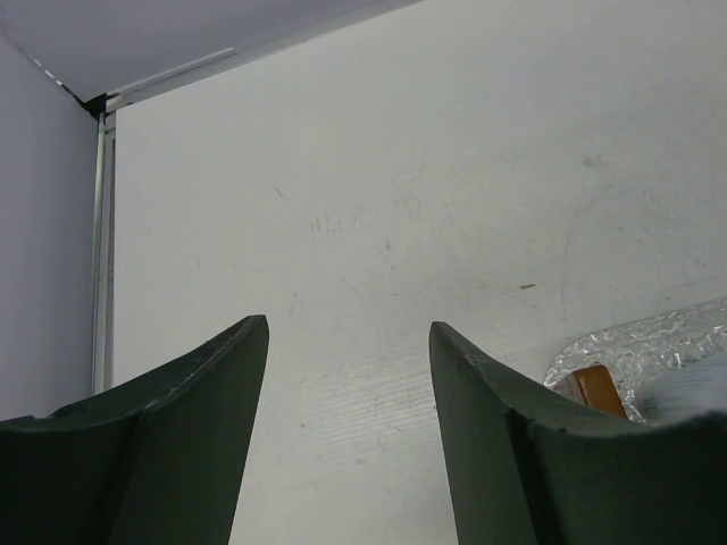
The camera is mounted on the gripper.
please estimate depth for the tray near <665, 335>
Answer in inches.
13.0
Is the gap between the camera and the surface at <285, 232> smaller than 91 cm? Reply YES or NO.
YES
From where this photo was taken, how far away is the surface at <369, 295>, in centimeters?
39.5
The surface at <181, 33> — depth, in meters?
0.528
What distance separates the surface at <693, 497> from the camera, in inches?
1.4
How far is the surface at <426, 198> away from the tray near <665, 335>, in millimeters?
220
